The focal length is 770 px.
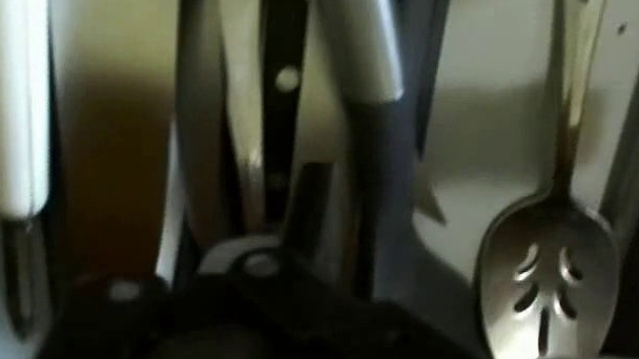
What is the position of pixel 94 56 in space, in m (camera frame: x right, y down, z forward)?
(-0.066, -0.037, 0.234)

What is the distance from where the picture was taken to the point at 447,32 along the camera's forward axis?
252 mm

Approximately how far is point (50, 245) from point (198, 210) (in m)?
0.06

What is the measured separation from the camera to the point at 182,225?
11.09 inches

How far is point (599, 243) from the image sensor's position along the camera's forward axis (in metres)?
0.28

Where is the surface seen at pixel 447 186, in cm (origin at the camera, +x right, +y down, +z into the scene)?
(4.8, 0.3, 28.7)

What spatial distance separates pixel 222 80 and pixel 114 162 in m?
0.04

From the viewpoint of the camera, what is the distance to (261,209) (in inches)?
10.74

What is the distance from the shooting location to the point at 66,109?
0.25 meters

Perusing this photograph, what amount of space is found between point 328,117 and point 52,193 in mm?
101

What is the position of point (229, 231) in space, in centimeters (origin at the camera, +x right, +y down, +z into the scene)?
(-3.1, 1.8, 27.8)

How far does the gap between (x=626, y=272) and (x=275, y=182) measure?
0.14 metres

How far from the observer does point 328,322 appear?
0.10 metres

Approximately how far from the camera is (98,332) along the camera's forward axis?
4.09 inches

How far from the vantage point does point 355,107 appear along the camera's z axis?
24.0 cm

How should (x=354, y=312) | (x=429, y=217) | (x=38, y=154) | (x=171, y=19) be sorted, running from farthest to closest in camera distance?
(x=429, y=217) > (x=38, y=154) > (x=171, y=19) > (x=354, y=312)

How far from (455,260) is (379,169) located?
72 mm

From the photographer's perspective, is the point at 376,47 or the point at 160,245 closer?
the point at 376,47

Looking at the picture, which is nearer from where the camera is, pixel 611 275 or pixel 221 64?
pixel 221 64

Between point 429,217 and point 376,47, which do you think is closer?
point 376,47

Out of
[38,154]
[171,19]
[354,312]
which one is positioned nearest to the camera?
[354,312]

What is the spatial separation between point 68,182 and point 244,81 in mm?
69

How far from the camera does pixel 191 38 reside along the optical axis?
235 millimetres
